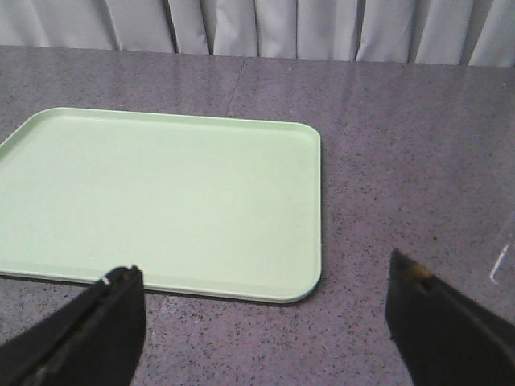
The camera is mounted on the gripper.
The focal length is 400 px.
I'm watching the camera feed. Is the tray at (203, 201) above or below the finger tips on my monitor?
Above.
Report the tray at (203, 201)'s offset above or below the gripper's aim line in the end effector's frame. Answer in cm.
Down by 9.1 centimeters.
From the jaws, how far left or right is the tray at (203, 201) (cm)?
Left by 5.9 centimeters.
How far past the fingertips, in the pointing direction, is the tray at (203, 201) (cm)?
28.0 centimeters.
